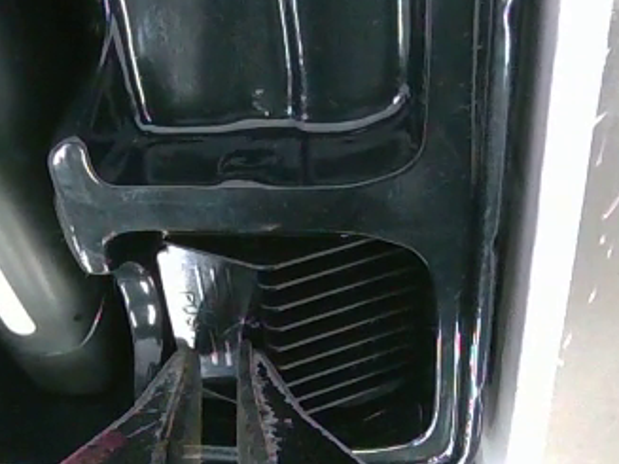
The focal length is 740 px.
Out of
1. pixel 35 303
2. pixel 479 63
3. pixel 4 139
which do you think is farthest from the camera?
pixel 35 303

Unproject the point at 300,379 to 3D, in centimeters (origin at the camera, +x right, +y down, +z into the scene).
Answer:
(-0.2, 2.8, 14.3)

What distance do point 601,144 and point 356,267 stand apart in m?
0.07

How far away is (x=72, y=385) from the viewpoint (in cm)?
16.5

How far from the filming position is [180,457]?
0.10 meters

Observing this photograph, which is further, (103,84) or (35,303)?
(35,303)

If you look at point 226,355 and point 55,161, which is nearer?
point 55,161

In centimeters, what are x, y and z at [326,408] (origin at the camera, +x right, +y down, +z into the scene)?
(0.3, 3.5, 14.6)

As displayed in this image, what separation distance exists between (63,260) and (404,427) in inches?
2.89

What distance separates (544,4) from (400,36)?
0.083 feet

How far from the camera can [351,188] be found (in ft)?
0.38

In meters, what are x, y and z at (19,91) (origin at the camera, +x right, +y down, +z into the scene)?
(-0.047, -0.023, 0.118)

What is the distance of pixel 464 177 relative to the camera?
4.33 inches

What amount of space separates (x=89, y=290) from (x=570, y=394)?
135mm

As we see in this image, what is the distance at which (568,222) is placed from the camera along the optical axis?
10.7 cm

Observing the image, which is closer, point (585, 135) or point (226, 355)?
point (585, 135)

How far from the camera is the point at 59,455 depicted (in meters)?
0.16

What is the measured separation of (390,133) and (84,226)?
0.05 m

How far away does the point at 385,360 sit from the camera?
138 millimetres

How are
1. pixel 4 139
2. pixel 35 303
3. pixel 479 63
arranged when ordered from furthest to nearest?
pixel 35 303
pixel 4 139
pixel 479 63

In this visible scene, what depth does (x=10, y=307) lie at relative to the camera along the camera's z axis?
0.14m

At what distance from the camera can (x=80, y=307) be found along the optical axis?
5.87 inches
